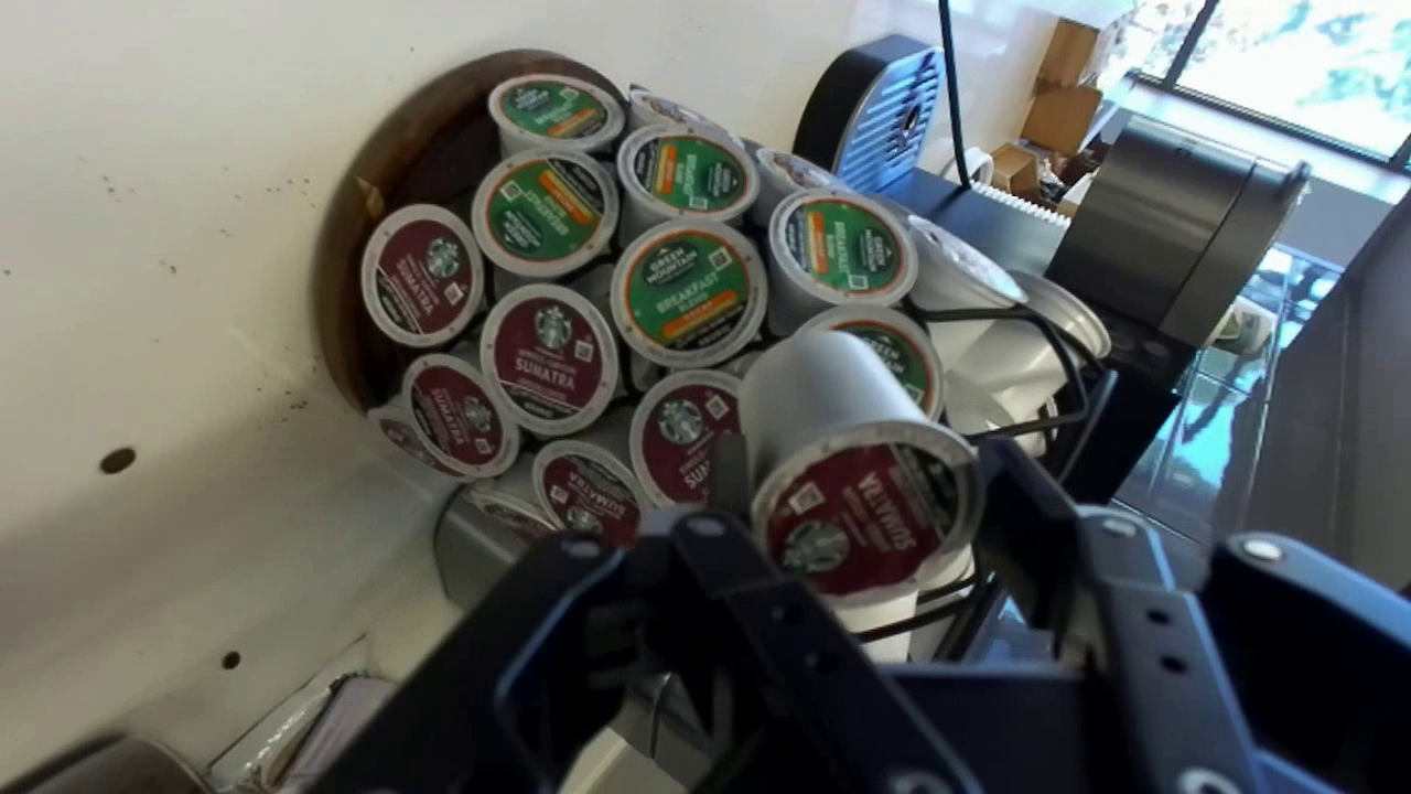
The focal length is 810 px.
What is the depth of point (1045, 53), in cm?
113.5
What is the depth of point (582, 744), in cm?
11.4
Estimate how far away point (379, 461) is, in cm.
39.5
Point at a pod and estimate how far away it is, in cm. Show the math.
Position in the image: (423, 271)
Edges: (422, 204), (422, 347)
Apparent span = 347 − 204 = 143 px
Real span ≈ 5.0 cm
Depth = focal length × real span / apparent span = 810 × 5.0 / 143 = 28.3 cm
